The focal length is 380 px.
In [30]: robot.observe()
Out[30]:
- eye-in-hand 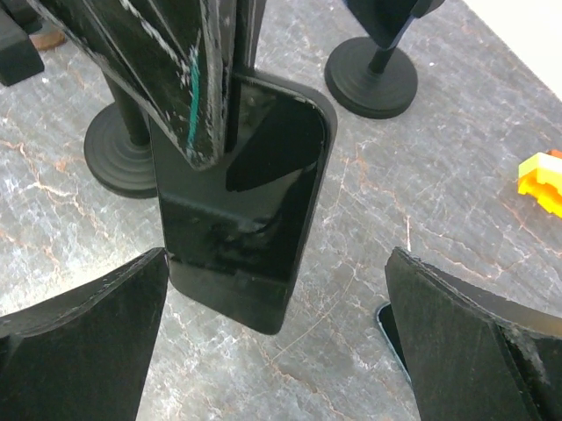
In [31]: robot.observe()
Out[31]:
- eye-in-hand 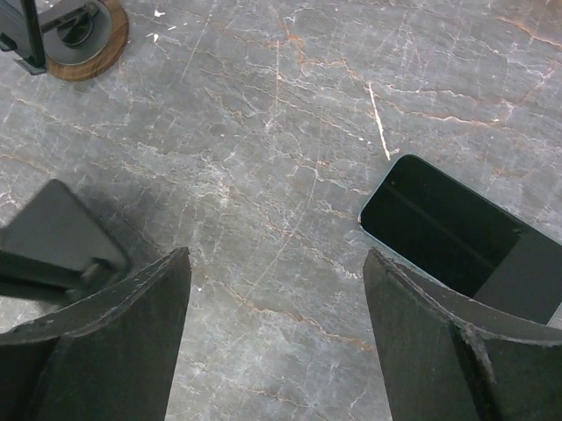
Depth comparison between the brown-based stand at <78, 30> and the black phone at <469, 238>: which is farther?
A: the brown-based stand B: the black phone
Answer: A
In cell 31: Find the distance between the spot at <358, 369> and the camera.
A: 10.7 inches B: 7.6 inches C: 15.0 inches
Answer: A
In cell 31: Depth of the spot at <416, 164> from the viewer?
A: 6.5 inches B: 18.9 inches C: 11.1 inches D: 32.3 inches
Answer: C
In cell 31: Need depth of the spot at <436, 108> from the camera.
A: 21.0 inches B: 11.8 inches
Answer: B
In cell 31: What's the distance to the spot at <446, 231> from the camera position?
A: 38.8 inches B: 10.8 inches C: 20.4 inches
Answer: B
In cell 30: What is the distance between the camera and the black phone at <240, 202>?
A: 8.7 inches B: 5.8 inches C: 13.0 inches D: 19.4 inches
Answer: B
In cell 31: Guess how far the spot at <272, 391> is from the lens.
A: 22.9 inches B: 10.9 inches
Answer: B
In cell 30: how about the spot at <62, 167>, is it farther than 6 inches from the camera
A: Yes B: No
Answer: A
